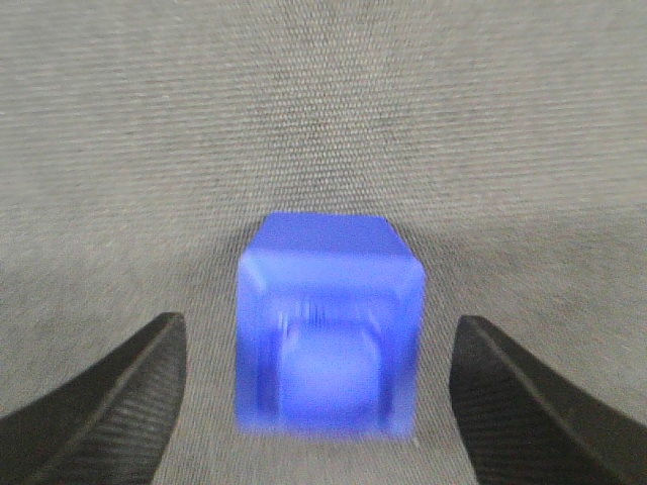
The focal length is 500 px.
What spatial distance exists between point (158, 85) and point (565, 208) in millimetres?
157

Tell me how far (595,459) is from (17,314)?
0.198 metres

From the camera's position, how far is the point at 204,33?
17.8 centimetres

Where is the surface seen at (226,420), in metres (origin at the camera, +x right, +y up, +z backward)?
(-0.039, -0.078, -0.201)

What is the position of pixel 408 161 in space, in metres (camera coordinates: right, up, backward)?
(0.031, 0.024, -0.186)

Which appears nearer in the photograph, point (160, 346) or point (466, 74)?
point (160, 346)

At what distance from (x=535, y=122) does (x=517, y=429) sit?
0.131 m

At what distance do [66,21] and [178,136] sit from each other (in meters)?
0.054

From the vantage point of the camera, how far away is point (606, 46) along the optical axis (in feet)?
0.594

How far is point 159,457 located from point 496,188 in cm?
14.4

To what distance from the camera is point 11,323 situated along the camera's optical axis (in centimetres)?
19.3

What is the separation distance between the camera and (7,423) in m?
0.071

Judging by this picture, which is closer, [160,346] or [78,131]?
[160,346]

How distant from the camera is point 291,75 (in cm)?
18.0

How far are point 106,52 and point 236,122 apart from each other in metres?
0.051

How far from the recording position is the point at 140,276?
0.626 ft

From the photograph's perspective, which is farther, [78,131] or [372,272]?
[78,131]

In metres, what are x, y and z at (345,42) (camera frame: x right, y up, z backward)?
(0.007, 0.065, -0.179)

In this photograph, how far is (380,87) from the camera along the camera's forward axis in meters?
0.182

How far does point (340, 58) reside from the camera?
180 mm

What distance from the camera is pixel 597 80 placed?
0.600 feet
